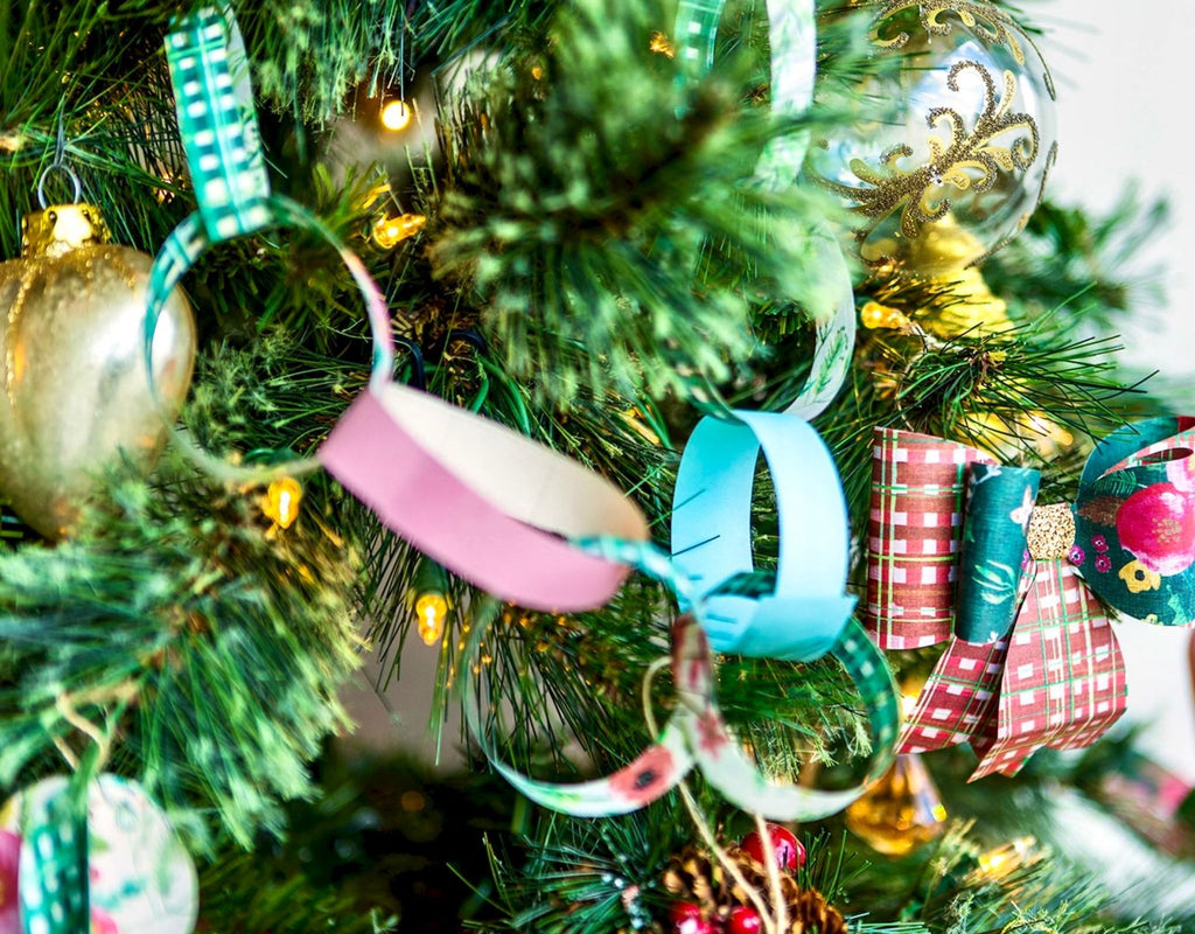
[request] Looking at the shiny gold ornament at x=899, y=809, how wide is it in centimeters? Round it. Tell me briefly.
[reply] Just about 3 centimeters.
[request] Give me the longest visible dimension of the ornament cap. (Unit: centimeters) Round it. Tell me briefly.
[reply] 2 centimeters, roughly.
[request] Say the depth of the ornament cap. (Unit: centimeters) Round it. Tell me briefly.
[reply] Roughly 40 centimeters from the viewpoint.
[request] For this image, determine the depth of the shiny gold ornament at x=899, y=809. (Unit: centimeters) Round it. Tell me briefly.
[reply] 64 centimeters, roughly.
